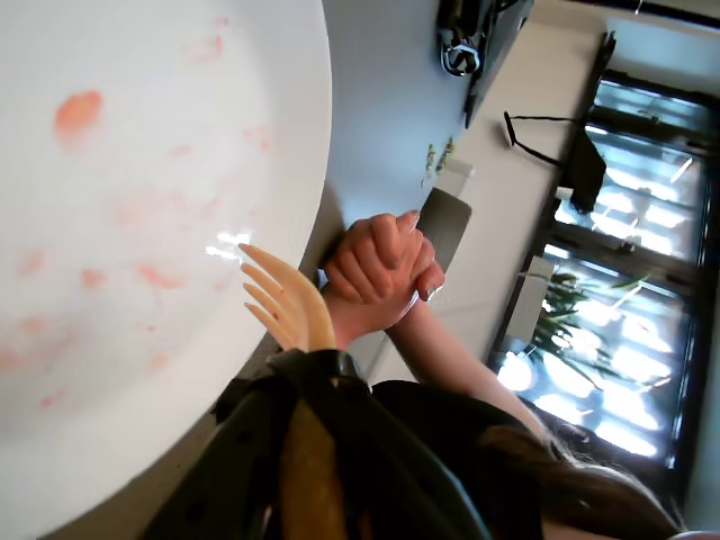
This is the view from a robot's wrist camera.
spatial distance the spot at (342, 289) to the plate @ (134, 68) = 241mm
depth to the plate @ (134, 68) = 141mm
the spot at (137, 80) camera depth = 144mm
distance from camera to the spot at (27, 233) = 133mm
distance to the spot at (138, 29) minus distance to the spot at (28, 69) = 24mm
